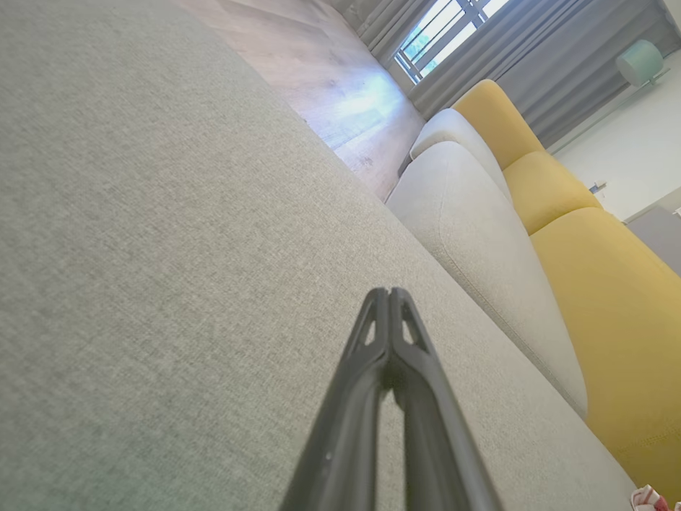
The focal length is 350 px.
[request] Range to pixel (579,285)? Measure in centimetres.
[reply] ~106 cm
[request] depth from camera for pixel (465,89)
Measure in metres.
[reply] ~3.21 m
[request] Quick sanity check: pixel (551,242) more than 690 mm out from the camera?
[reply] Yes
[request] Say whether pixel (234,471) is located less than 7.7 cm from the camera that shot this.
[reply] No
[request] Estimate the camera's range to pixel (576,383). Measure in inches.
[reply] ~27 in
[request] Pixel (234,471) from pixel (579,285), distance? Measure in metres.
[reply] ~1.24 m
